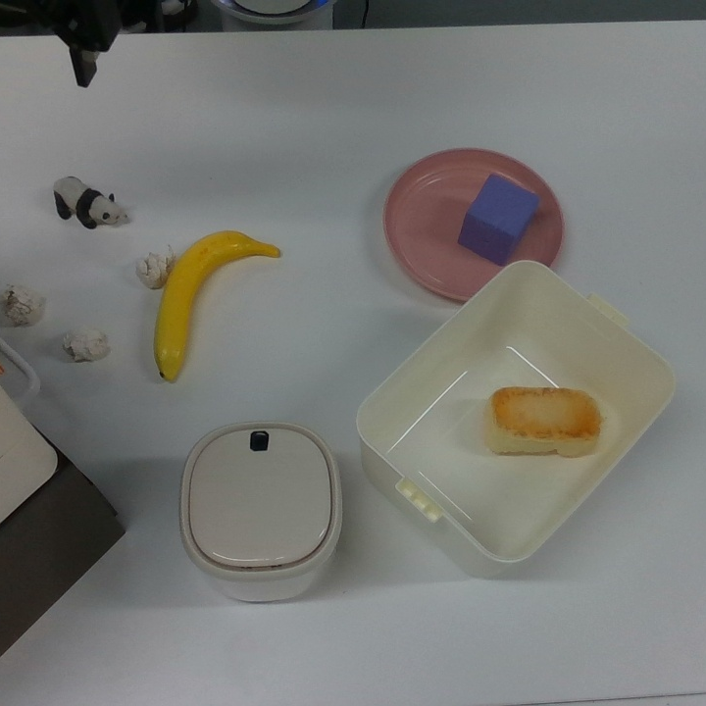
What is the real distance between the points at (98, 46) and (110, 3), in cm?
3.0
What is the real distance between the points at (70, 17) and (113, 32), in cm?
3.4
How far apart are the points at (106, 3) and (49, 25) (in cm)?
4.2
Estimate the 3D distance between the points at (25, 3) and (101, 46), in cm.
5.4
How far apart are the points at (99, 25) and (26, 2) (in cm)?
4.8
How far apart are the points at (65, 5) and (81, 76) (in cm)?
5.5
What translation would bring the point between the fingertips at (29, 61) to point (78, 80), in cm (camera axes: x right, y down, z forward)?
4.2, 1.9, -1.4
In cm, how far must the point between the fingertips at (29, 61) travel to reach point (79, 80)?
4.9
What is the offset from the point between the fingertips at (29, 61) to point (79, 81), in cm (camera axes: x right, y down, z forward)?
4.2, 2.0, -1.4
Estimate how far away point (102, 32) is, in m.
0.601
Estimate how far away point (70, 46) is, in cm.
61.7
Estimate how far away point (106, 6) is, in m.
0.596
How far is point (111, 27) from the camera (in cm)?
61.7
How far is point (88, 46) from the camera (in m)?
0.619
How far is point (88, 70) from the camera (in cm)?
64.2
